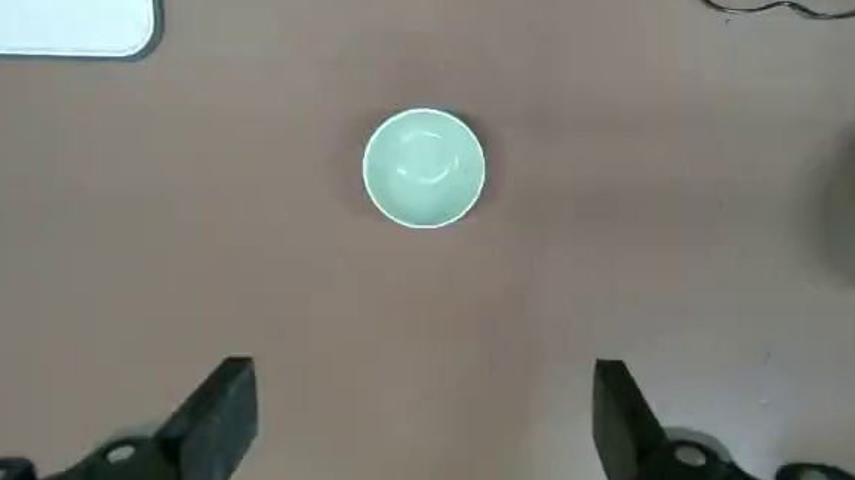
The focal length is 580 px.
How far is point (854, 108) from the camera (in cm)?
62.2
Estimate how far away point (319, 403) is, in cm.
67.4
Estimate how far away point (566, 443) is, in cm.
69.2
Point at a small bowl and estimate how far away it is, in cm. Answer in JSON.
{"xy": [426, 168], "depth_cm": 60.1}
